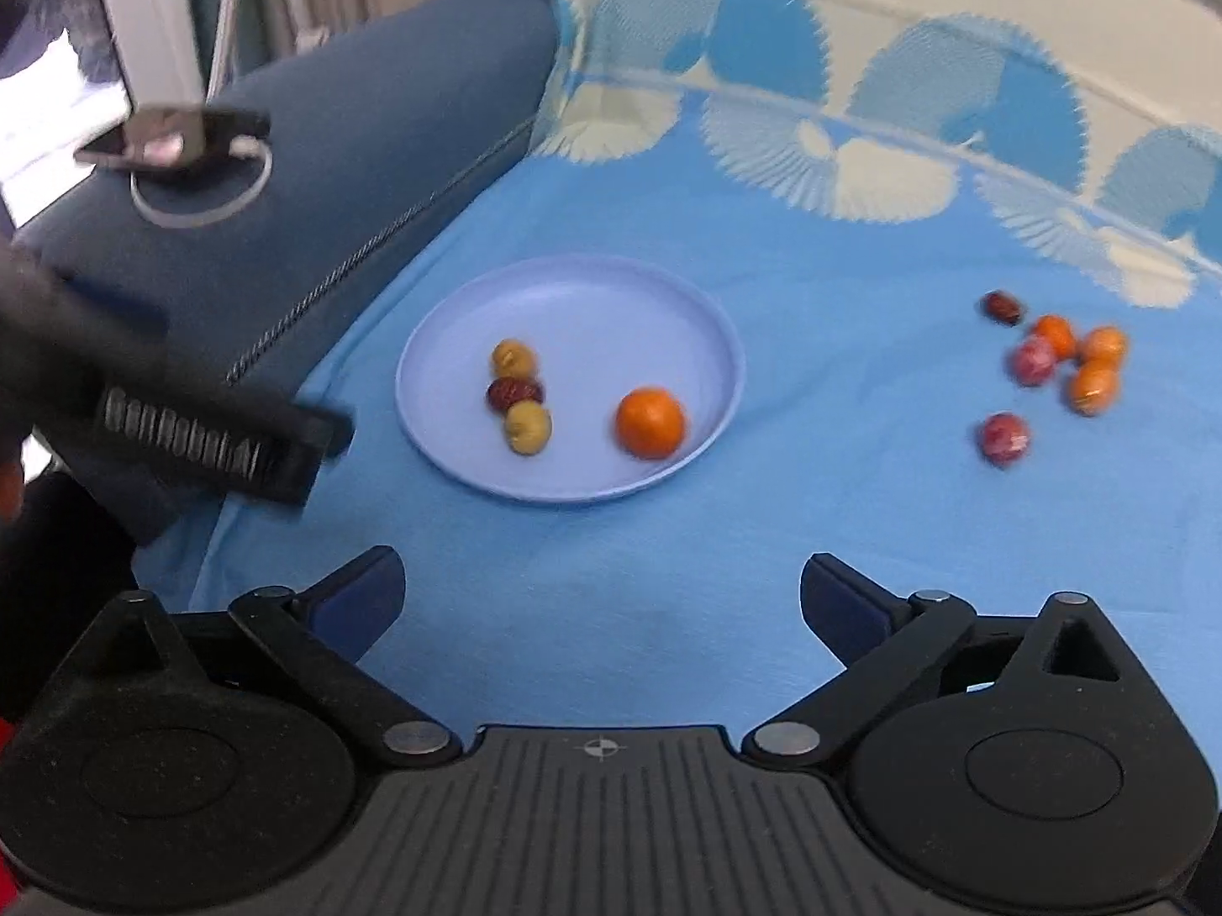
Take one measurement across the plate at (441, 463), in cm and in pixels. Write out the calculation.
Real span ≈ 20.0 cm
Edge pixels: (395, 379), (744, 379)
Span in the image = 744 - 395 = 349 px
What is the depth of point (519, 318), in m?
0.410
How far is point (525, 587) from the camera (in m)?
0.288
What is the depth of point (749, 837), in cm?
4.3
